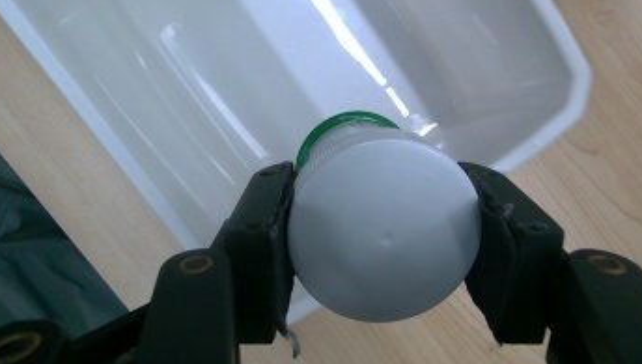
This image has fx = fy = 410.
* **pixel (15,251)/pixel (327,193) closer to camera:** pixel (327,193)
* **bottle (x, y):** (377,234)
* **pixel (114,228) depth:** 30.2 cm
